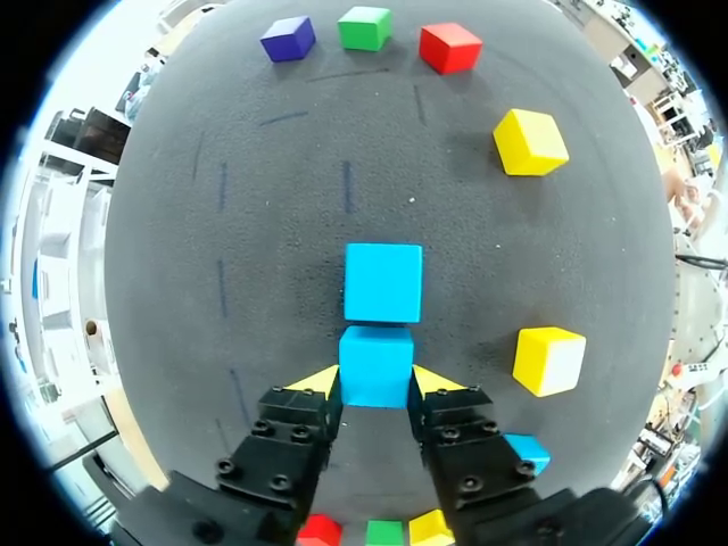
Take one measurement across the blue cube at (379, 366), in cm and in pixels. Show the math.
True size ~ 3.0 cm
Edges: (339, 365), (411, 368)
Size in the image = sqrt((411 - 339)**2 + (368 - 365)**2) = 72 px
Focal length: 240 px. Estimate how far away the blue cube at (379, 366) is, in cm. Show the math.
Distance from the camera = focal length * true size / size in the image = 240 * 3.0 / 72 = 10.0 cm
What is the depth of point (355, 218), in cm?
12.1
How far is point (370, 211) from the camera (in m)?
0.121
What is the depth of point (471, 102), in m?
0.117
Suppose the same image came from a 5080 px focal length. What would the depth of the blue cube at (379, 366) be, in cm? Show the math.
Distance from the camera = focal length * true size / size in the image = 5080 * 3.0 / 72 = 211.7 cm
